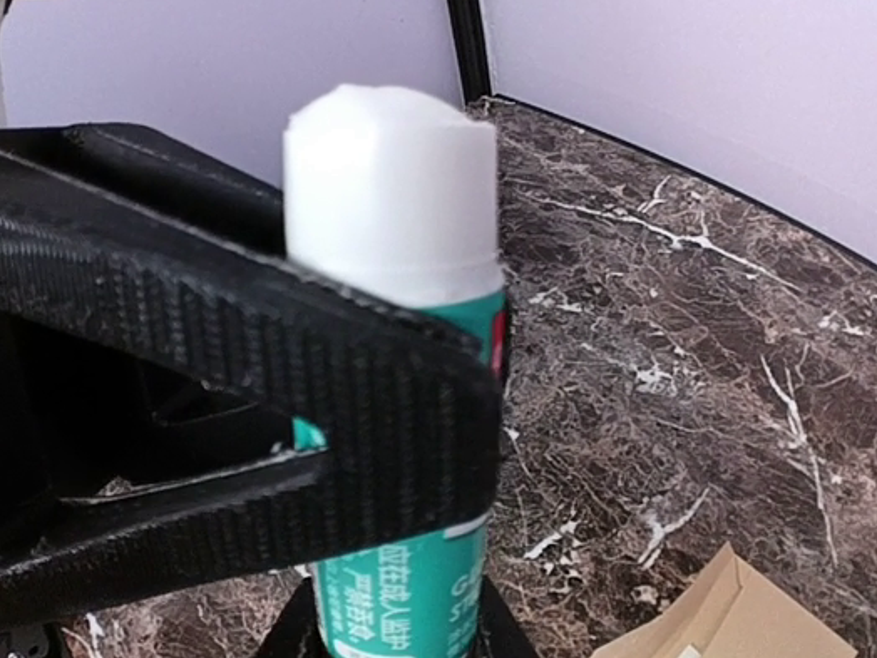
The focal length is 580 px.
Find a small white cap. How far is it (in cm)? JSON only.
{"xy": [392, 173], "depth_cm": 4.9}
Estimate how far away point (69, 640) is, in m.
0.330
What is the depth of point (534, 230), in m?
0.519
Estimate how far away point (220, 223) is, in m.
0.078
